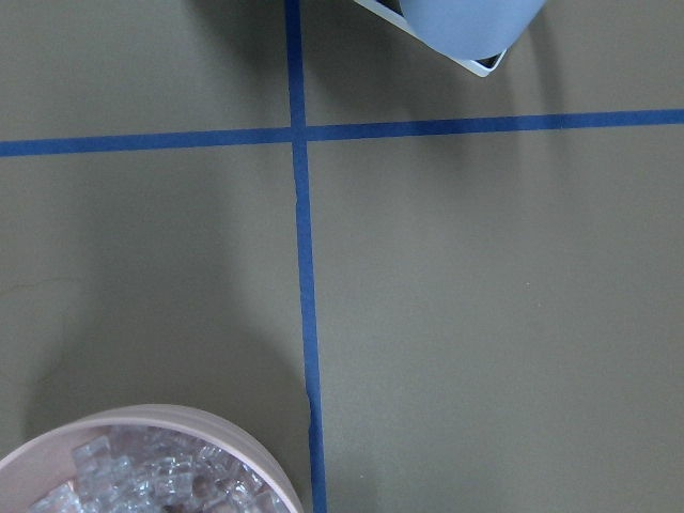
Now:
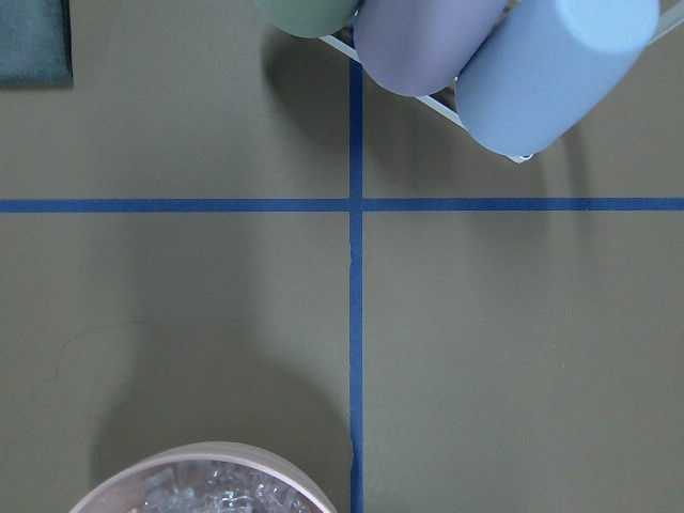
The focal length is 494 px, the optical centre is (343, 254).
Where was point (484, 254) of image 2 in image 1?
[447, 184]
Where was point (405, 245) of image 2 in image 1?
[357, 177]
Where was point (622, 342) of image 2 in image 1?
[604, 276]
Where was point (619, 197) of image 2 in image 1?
[598, 111]
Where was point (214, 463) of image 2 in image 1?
[150, 428]
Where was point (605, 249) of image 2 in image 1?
[583, 172]
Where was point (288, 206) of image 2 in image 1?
[221, 139]
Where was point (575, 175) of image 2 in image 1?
[548, 89]
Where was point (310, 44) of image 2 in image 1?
out of view
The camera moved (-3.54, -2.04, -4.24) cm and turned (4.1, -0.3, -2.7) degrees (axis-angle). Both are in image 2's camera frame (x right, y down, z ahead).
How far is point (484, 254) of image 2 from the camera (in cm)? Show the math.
Match in image 1: (447, 184)
Lens distortion: small
Without the rotation = (447, 184) rotated by (-4.1, 0.3, 2.7) degrees = (451, 225)
Disparity in x = 451 - 484 = -33 px
Pixels from centre = 451 - 343 = 108 px
Depth = (focal length · move right - pixels from centre · move ahead) / disparity = (494 · (-3.54) - 108 · (-4.24)) / (-33) = (-1748.76 - (-457.92)) / (-33) = -1290.84 / (-33) = 39.1 cm
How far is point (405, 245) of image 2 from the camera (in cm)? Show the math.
Match in image 1: (357, 177)
Lens distortion: small
Without the rotation = (357, 177) rotated by (-4.1, 0.3, 2.7) degrees = (362, 214)
Disparity in x = 362 - 405 = -43 px
Pixels from centre = 362 - 343 = 19 px
Depth = (focal length · move right - pixels from centre · move ahead) / disparity = (494 · (-3.54) - 19 · (-4.24)) / (-43) = (-1748.76 - (-80.56)) / (-43) = -1668.2 / (-43) = 38.8 cm
